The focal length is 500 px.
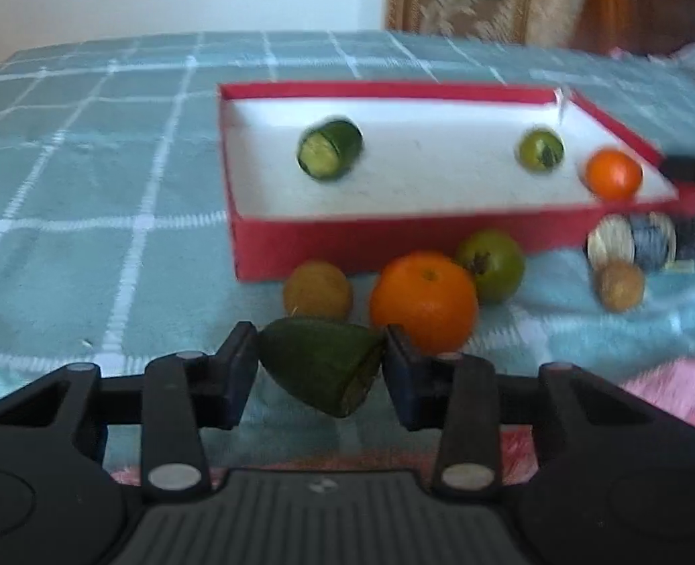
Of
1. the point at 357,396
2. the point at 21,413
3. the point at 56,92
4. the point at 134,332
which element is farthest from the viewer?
the point at 56,92

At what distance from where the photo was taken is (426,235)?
0.222 m

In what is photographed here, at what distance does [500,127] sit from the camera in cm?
39.0

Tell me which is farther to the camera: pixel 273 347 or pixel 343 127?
pixel 343 127

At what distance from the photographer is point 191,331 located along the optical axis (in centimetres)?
19.7

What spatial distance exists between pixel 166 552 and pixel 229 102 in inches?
13.15

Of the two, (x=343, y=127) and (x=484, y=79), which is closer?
(x=343, y=127)

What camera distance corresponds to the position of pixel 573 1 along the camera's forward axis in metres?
1.084

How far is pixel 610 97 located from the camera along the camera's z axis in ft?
1.738

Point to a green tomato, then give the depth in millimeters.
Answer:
[541,150], 317 millimeters

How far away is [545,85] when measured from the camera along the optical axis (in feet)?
1.756

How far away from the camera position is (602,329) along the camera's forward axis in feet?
0.703

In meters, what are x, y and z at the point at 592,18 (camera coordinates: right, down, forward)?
(0.650, -0.654, 1.047)

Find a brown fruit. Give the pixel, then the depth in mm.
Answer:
[619, 286], 216 mm

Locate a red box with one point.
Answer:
(403,244)

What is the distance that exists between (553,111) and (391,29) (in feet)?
1.809

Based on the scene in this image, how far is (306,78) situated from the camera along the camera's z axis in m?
0.470

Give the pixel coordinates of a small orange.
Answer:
[612, 174]

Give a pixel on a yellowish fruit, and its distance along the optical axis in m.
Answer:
[317,291], 0.193 m

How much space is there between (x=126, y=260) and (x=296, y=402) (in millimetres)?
116

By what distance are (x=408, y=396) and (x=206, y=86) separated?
1.345 ft

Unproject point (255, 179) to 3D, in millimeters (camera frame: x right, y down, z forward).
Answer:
(-55, -61, 290)
